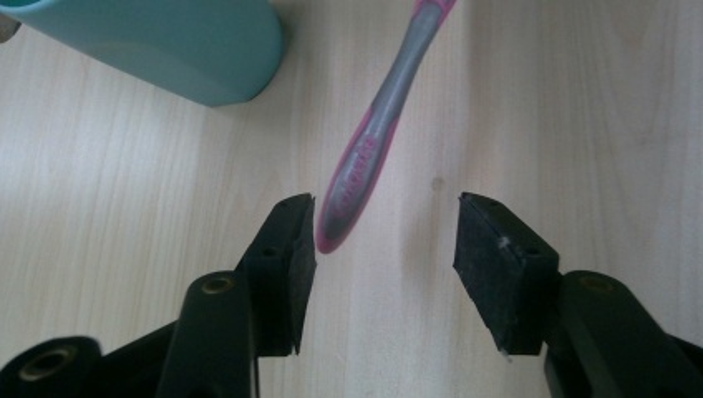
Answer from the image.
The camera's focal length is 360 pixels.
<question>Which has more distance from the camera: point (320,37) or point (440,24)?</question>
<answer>Point (320,37), I'd say.</answer>
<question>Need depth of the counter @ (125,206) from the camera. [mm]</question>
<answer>That's 228 mm.</answer>
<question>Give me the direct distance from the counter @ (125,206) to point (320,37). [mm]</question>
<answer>Approximately 162 mm.</answer>
